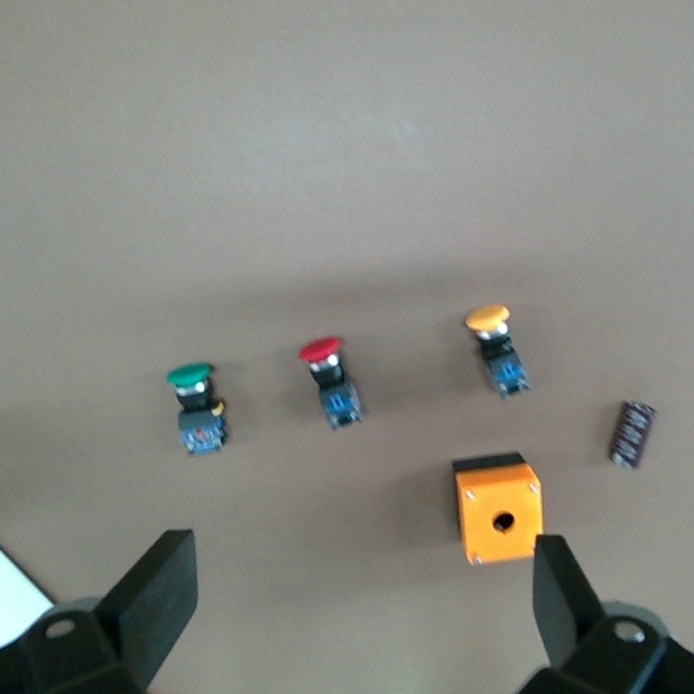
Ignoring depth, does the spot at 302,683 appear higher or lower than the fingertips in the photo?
lower

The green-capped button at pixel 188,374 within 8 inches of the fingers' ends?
no

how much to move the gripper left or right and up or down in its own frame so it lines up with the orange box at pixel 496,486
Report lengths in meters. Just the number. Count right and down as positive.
[+0.09, +0.12]

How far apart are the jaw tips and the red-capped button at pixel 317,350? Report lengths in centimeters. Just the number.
36

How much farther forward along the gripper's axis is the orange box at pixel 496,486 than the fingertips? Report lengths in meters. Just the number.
0.35

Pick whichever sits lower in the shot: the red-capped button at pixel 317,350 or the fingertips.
the fingertips

